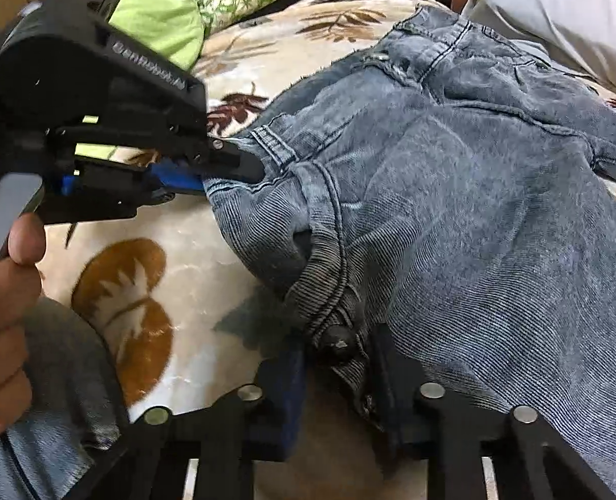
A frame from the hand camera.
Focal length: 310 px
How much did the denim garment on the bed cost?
Can't tell from the photo.
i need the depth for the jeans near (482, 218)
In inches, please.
Its depth is about 5.4 inches.
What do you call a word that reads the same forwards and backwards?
A palindrome.
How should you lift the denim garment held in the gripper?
Grip the waistband firmly and lift slowly.
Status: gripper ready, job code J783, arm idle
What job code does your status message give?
J783
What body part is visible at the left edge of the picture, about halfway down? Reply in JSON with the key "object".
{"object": "human fingers"}
